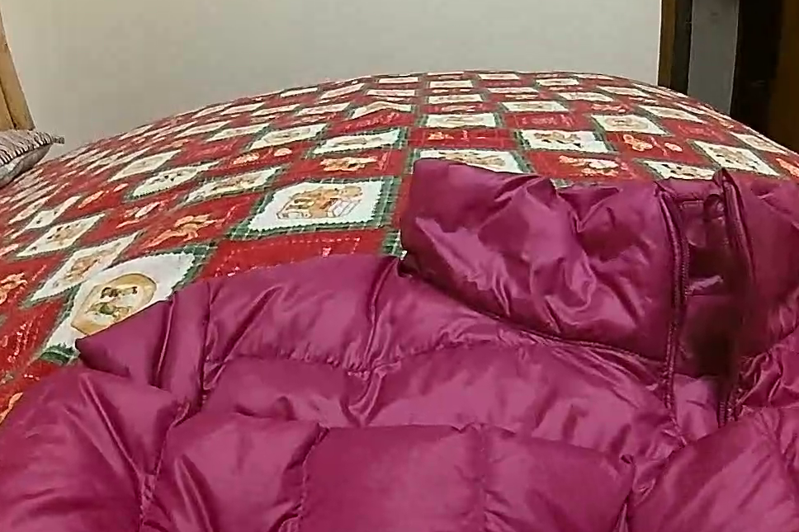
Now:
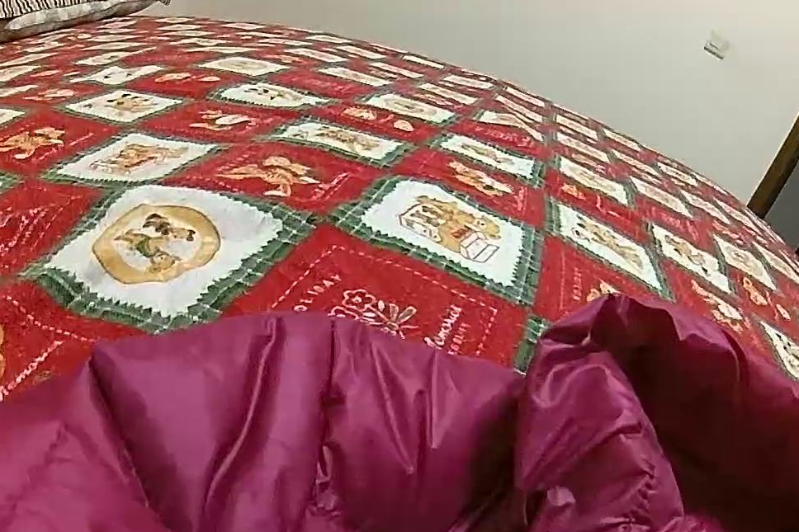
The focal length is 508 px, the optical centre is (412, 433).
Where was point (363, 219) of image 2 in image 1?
[250, 227]
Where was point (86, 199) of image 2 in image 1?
[57, 302]
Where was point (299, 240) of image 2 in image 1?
[207, 259]
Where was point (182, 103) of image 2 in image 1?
[105, 215]
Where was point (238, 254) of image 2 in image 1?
[169, 286]
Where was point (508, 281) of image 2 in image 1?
[368, 217]
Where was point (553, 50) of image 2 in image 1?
[418, 27]
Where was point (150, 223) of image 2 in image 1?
[104, 294]
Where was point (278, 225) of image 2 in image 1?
[191, 257]
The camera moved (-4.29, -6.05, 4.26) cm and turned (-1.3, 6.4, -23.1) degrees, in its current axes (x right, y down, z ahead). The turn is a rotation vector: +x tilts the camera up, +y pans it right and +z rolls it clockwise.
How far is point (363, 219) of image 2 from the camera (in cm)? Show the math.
Same point in image 1: (250, 227)
Lens distortion: too large to triangulate
Depth ≈ 20.1 cm
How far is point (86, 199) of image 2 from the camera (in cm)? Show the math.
Same point in image 1: (57, 302)
Lens distortion: too large to triangulate
Depth ≈ 17.4 cm
